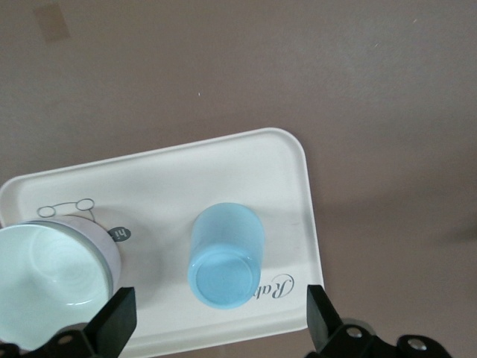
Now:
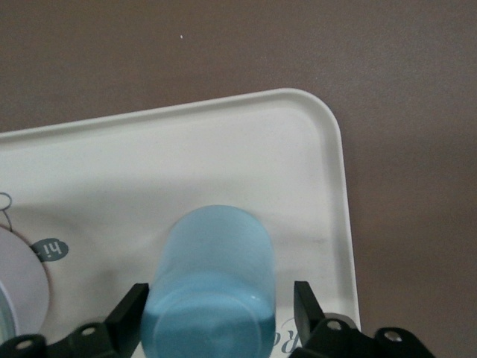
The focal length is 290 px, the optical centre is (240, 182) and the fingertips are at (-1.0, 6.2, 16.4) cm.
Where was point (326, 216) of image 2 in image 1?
[298, 207]
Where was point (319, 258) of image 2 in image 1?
[295, 235]
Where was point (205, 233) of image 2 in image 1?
[219, 221]
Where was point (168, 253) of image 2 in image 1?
[197, 233]
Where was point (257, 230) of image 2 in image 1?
[252, 218]
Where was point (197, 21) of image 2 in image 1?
[208, 83]
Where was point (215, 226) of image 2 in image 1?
[225, 216]
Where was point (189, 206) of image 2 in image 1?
[207, 203]
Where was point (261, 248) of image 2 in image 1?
[255, 229]
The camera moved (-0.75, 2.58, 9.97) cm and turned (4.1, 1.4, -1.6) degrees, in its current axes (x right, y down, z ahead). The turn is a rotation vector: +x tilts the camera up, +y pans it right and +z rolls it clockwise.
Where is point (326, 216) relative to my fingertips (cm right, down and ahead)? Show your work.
Same point in image 1: (298, 207)
Lens distortion: small
Without the rotation = (298, 207) rotated by (-4.1, -1.4, 1.6) degrees = (290, 229)
Parallax in x = 290 - 326 = -36 px
Pixels from centre = 290 - 240 = 50 px
Depth = (focal length · move right - pixels from centre · move ahead) / parallax = (290 · (-0.75) - 50 · 9.97) / (-36) = (-217.5 - 498.5) / (-36) = -716 / (-36) = 19.9 cm
Right of the camera = (x - centre x) · depth / focal length = (326 - 240) · 19.9 / 290 = 5.9 cm
Down from the camera = (y - centre y) · depth / focal length = (216 - 182) · 19.9 / 290 = 2.3 cm
Offset = (right, down, depth) - fingertips = (5.9, 2.3, 19.9) - (-1.0, 6.2, 16.4) = (6.9, -3.9, 3.5) cm
Between the fingers? no
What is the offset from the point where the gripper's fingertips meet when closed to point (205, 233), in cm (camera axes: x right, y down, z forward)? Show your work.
Same point in image 1: (219, 221)
Lens distortion: small
Without the rotation = (219, 221) rotated by (-4.1, -1.4, 1.6) degrees = (210, 242)
Parallax in y = 242 - 233 = 9 px, too small to triangulate
Depth ≈ 15.9 cm
Right of the camera = (x - centre x) · depth / focal length = (205 - 240) · 15.9 / 290 = -1.9 cm
Down from the camera = (y - centre y) · depth / focal length = (233 - 182) · 15.9 / 290 = 2.8 cm
Offset = (right, down, depth) - fingertips = (-1.9, 2.8, 15.9) - (-1.0, 6.2, 16.4) = (-0.9, -3.4, -0.5) cm
Between the fingers? no
